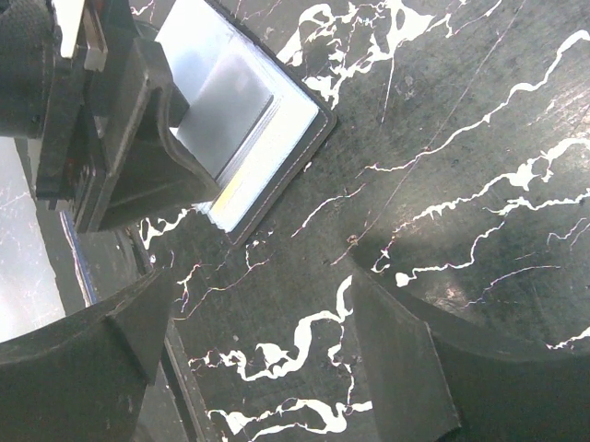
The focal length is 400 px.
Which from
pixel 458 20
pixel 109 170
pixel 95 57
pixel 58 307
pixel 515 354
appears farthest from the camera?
pixel 58 307

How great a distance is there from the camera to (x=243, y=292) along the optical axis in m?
0.258

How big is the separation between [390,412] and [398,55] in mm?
162

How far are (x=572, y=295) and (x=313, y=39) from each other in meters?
0.174

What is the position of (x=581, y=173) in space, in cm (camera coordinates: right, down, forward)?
(11.0, -1.8, 16.1)

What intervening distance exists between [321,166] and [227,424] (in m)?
0.187

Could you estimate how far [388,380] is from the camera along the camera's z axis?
0.107 meters

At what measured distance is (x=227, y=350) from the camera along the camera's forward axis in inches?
10.54

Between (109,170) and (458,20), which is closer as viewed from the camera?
(109,170)

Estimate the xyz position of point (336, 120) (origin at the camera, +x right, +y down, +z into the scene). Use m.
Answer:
(0.022, -0.054, 0.217)

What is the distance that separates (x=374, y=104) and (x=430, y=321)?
140 mm

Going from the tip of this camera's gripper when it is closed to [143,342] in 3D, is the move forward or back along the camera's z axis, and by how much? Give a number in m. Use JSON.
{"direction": "back", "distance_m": 0.038}

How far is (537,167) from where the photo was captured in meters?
0.169

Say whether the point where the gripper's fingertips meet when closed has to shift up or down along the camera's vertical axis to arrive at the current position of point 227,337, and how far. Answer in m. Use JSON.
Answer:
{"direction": "down", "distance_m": 0.058}

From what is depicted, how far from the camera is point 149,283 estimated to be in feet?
0.398

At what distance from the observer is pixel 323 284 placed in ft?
0.739

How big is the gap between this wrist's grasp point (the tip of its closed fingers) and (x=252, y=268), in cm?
10.6

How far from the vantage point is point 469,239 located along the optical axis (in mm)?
184

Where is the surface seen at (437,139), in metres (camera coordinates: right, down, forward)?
(0.065, -0.038, 0.190)

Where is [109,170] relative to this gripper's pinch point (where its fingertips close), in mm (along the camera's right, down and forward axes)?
(-64, -41, 10)

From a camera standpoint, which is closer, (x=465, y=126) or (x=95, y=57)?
(x=95, y=57)

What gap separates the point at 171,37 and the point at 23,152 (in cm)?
27.7

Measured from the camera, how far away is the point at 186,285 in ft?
0.946

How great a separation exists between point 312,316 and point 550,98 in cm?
15.2

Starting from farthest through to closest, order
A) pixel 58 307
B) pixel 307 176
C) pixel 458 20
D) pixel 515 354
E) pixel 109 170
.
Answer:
pixel 58 307
pixel 307 176
pixel 458 20
pixel 109 170
pixel 515 354

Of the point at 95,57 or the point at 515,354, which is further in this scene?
the point at 95,57

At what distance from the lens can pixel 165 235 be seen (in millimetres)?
300
